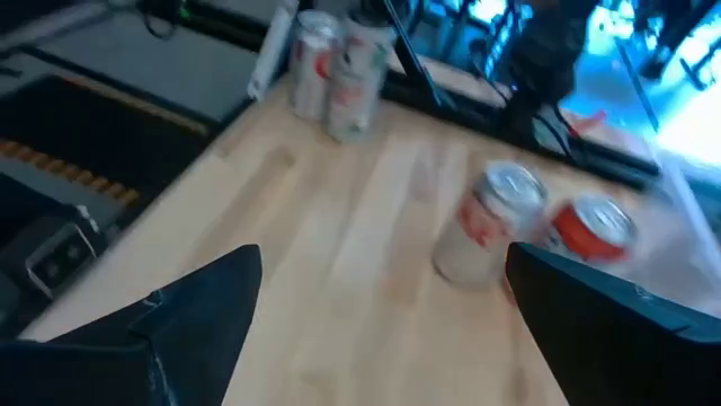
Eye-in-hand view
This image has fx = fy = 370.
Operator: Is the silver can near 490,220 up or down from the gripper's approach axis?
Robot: In the gripper's frame, the vertical direction toward the silver can near 490,220 is down.
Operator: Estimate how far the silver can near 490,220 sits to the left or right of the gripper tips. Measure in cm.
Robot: For the silver can near 490,220: 9.9 cm to the right.
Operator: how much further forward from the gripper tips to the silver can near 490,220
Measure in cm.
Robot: About 18.3 cm.
